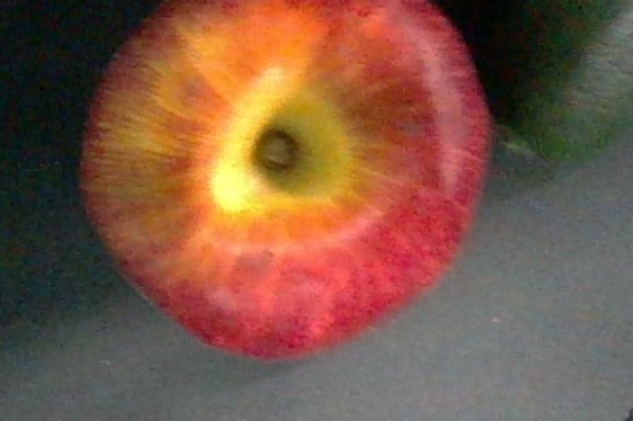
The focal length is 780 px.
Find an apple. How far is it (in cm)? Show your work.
Location: (285, 158)
Edges: (145, 295), (433, 7)
Size in the image = sqrt((433 - 145)**2 + (295 - 7)**2) = 407 px
True size ~ 6.9 cm
Distance = focal length * true size / size in the image = 780 * 6.9 / 407 = 13.2 cm
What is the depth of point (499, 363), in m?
0.20
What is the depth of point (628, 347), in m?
0.20
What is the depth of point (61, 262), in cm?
18.9
